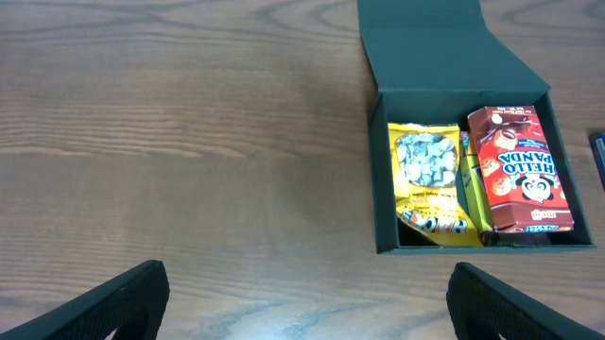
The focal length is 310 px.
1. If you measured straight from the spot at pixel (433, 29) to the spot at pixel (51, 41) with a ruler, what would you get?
612 mm
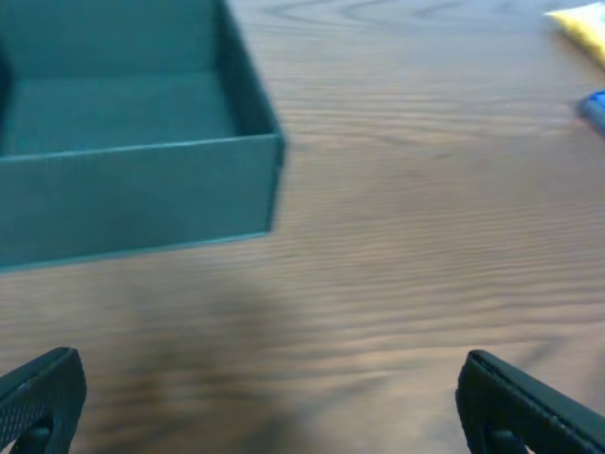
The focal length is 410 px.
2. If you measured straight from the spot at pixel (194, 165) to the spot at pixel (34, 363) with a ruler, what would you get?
140 mm
